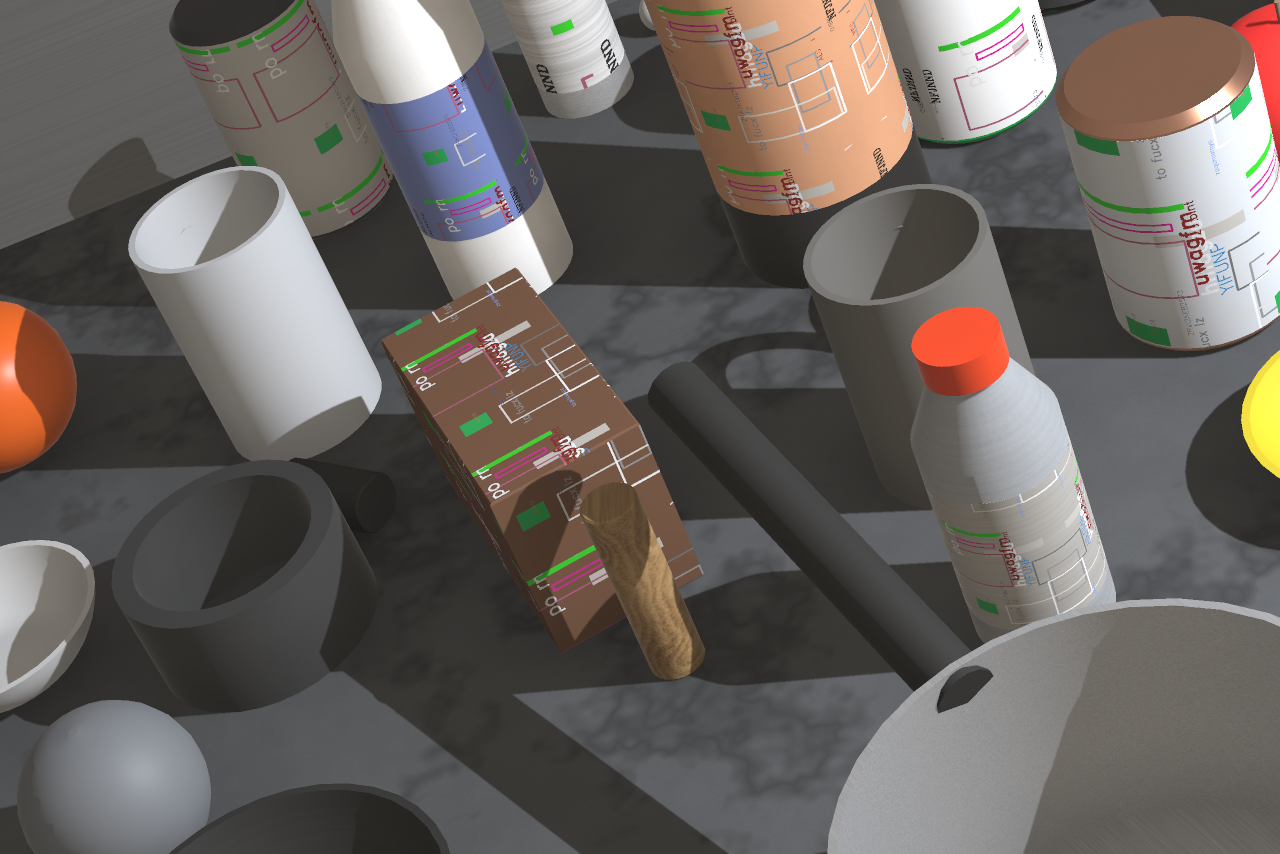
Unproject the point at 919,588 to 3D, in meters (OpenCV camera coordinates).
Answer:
(0.103, 0.059, 1.044)

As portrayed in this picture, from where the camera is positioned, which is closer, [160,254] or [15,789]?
[15,789]

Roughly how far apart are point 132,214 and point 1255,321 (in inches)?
23.82

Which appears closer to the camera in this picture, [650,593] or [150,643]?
[650,593]

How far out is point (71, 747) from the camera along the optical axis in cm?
102.1

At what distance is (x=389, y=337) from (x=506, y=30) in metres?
0.55

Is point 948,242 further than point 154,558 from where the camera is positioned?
No

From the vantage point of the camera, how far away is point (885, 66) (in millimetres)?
1166

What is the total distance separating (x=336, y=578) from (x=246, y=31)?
0.979 feet

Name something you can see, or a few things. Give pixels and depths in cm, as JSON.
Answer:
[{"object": "can", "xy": [1178, 179], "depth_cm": 103.6}, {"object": "mug", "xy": [256, 313], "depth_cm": 118.0}]

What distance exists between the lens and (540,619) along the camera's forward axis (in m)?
1.09

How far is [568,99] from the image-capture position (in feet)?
4.45

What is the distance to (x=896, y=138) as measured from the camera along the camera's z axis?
46.36 inches

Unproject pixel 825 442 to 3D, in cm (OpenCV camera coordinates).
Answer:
(7.3, 0.6, 112.4)

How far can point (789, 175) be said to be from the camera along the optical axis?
1.16 metres

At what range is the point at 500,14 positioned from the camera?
64.70 inches

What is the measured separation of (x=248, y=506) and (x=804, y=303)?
0.25m

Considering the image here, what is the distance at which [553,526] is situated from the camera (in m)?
1.05
